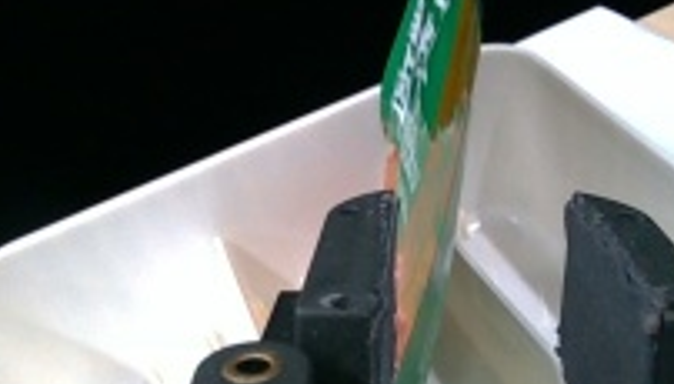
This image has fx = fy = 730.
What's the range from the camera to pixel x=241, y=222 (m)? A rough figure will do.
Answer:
0.31
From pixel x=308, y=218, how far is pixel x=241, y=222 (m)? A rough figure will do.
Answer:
0.03
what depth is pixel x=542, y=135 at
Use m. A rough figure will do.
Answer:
0.30
